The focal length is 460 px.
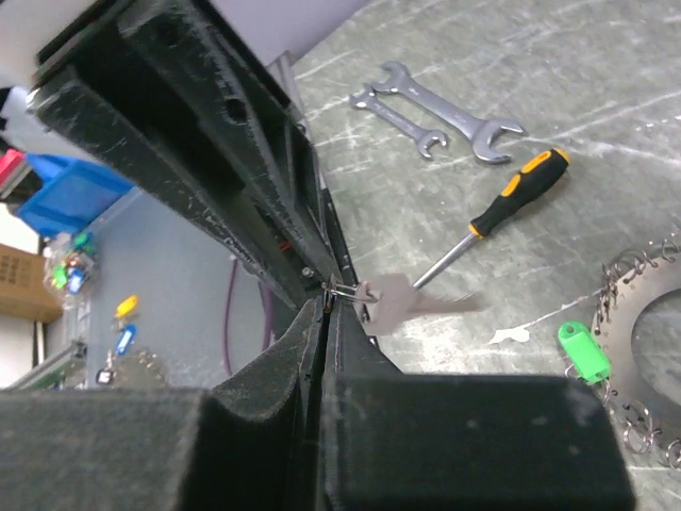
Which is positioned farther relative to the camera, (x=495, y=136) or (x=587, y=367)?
(x=495, y=136)

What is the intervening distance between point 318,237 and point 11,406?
16.6 centimetres

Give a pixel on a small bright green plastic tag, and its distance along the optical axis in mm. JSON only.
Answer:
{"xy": [584, 351], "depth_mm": 341}

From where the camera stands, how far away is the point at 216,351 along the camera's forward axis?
585 millimetres

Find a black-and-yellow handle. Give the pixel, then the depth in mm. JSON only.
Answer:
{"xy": [490, 219], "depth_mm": 415}

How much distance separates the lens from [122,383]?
0.673m

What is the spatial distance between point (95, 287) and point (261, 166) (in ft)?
2.493

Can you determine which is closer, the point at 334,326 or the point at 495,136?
the point at 334,326

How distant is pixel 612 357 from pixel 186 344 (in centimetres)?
50.0

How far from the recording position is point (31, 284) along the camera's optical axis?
98.06 inches

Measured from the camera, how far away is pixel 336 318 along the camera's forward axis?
12.4cm

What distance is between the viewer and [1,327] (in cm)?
242.6

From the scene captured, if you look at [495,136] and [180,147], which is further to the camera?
[495,136]

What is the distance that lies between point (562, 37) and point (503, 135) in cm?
11.5

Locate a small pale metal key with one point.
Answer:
[402,300]

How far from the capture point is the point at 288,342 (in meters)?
0.105

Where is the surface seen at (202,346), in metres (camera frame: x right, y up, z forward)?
(-0.179, -0.118, 0.604)

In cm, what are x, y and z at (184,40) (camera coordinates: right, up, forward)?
(-5.2, 7.2, 15.4)

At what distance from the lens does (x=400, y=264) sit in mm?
476

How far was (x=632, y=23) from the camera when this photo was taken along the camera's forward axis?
41.5 cm
